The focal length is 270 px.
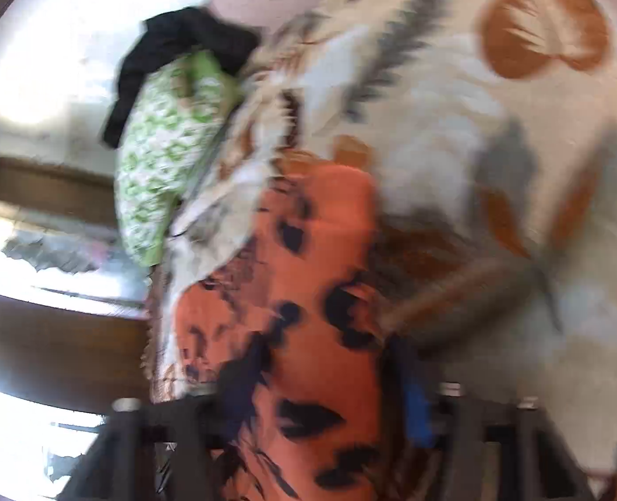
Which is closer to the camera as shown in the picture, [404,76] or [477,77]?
[477,77]

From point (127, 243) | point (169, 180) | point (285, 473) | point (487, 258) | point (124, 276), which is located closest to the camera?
point (285, 473)

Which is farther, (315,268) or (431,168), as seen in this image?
(431,168)

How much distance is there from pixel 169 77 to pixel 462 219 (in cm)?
49.8

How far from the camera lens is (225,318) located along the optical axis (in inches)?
7.38

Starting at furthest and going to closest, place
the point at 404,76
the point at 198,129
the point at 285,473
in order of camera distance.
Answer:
the point at 198,129 > the point at 404,76 > the point at 285,473

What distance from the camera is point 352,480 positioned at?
7.5cm

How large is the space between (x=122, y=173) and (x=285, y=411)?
1.955 feet

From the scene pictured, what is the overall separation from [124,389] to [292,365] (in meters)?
1.08

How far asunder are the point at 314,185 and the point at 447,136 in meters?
0.08

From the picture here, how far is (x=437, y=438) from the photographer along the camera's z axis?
5.7 cm

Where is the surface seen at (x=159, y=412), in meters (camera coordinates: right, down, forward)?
(-0.048, 0.050, 0.065)

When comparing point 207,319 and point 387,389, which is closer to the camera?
point 387,389

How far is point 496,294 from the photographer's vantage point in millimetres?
96

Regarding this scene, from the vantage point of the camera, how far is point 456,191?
120mm

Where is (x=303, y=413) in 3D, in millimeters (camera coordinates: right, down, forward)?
(-2, 59, 86)

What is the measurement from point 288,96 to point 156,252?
20.52 inches

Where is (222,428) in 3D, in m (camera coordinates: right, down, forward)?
(-0.027, 0.054, 0.067)

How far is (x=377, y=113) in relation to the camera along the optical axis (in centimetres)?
17.3

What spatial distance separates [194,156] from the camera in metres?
0.43

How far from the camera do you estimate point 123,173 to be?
1.541 ft

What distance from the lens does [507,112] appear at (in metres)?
0.10

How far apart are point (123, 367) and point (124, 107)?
893mm
